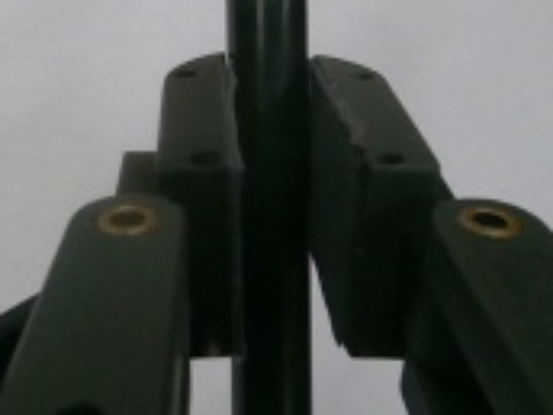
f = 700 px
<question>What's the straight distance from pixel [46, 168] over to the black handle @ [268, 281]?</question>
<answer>12.0 cm or so.</answer>
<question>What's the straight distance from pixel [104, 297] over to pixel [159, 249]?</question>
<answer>0.9 cm or so.</answer>
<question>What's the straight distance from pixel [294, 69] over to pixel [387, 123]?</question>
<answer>1.6 cm or so.</answer>
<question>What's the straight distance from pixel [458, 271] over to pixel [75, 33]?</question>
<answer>18.3 cm or so.</answer>
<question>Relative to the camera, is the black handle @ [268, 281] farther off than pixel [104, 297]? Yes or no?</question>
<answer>Yes.</answer>
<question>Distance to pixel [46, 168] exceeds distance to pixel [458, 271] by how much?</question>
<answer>Roughly 12.8 cm farther from the camera.</answer>
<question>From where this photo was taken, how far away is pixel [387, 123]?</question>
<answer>Its depth is about 8.7 cm.</answer>
